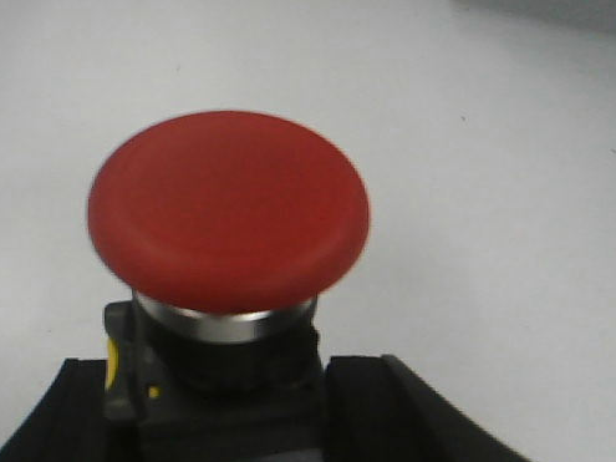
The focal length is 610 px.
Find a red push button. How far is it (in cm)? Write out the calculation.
Location: (225, 211)
Edge pixels: (88, 212), (368, 212)
Size in pixels = 368 − 88 = 280 px
Real size ≈ 3.7 cm
Distance = focal length × real size / size in pixels = 610 × 3.7 / 280 = 8.1 cm
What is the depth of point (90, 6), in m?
0.24
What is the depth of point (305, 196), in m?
0.08
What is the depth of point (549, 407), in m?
0.16
